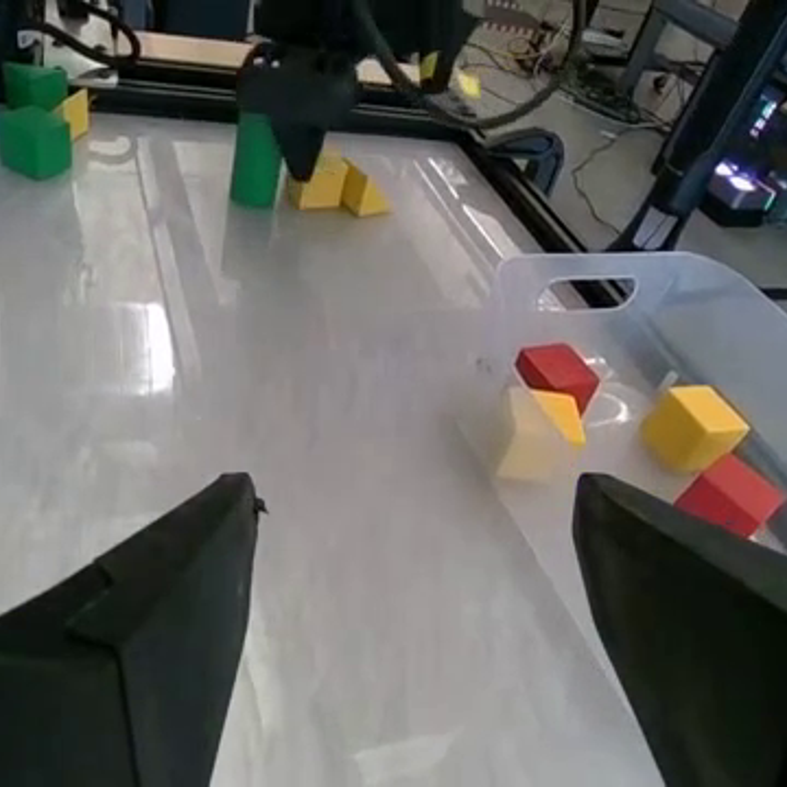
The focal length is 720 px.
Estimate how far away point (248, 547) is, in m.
0.098
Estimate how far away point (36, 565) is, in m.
0.251
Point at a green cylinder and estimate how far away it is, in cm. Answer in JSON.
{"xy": [256, 175], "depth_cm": 45.5}
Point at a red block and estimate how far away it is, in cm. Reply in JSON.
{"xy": [731, 495], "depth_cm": 29.9}
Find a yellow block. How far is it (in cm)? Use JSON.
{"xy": [313, 195], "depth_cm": 47.4}
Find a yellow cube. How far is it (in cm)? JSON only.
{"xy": [694, 427], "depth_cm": 33.7}
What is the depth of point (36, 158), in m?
0.428
